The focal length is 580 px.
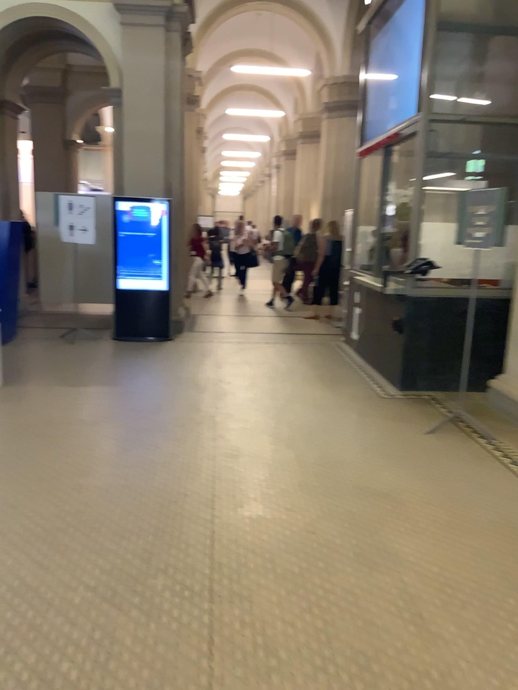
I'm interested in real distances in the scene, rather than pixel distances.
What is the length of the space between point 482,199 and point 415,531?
8.10 ft

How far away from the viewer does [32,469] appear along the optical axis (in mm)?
3438

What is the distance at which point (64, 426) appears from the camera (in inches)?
164

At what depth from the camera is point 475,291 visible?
4.25 meters

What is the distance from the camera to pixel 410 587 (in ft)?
7.99

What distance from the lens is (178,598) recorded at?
2309 mm

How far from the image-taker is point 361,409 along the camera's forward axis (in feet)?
15.9

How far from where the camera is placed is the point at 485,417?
461cm

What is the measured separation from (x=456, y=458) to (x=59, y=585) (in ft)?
8.52

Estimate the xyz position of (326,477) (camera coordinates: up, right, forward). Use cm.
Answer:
(-85, 41, 349)

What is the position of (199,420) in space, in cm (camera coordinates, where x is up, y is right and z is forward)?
(-64, -45, 441)

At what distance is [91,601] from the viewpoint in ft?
7.46

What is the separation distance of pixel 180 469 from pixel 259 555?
1027 mm

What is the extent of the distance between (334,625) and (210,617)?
1.55 feet

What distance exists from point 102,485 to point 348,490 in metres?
1.40

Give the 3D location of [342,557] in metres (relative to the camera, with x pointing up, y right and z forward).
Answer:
(-1.01, 0.39, 2.64)

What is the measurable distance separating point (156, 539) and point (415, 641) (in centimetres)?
124

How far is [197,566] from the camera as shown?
2.53m
